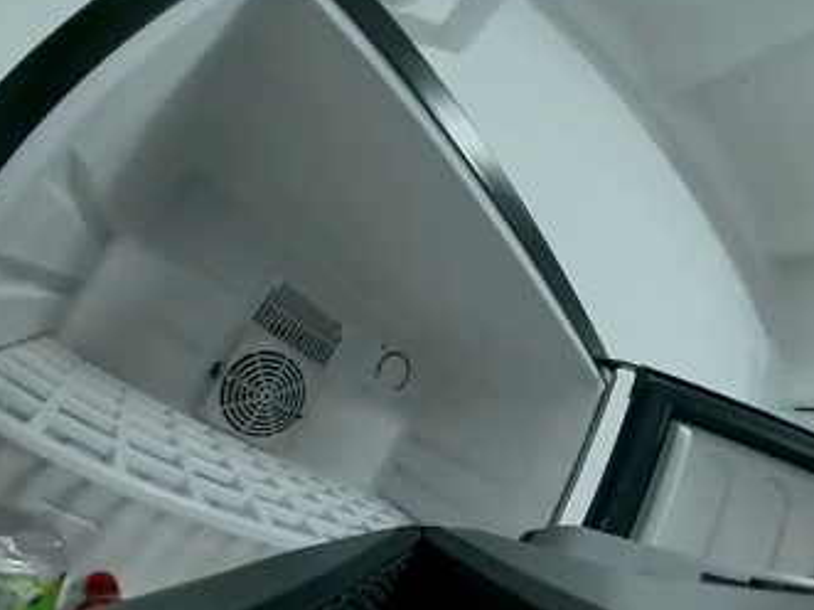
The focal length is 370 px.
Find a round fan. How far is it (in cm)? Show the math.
Pixel: (261, 392)
Edge pixels: (220, 394), (306, 394)
Span in pixels = 306 - 220 = 86 px
Real span ≈ 8.0 cm
Depth = focal length × real span / span in pixels = 370 × 8.0 / 86 = 34.4 cm
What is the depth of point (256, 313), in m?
0.318
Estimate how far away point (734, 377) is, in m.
1.404
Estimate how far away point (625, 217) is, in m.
1.049
